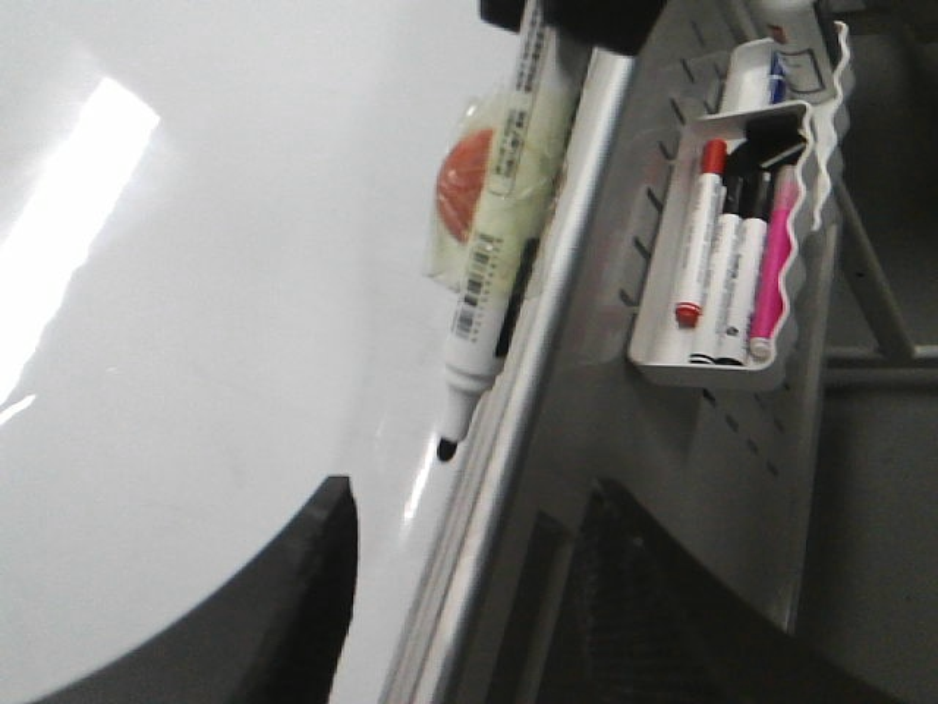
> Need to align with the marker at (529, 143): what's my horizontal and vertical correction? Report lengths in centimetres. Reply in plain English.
You'd go 1.3 cm right and 5.5 cm up.
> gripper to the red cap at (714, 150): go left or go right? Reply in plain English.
Hmm, right.
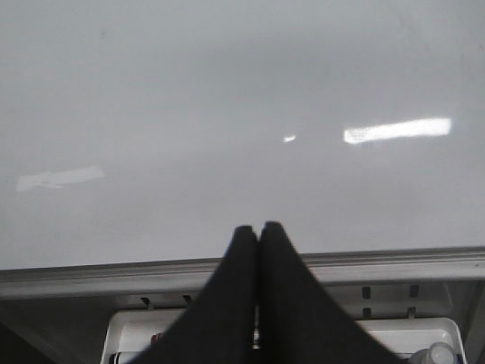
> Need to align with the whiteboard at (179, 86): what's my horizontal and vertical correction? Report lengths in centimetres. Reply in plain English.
You'd go 5.1 cm left and 0.2 cm up.
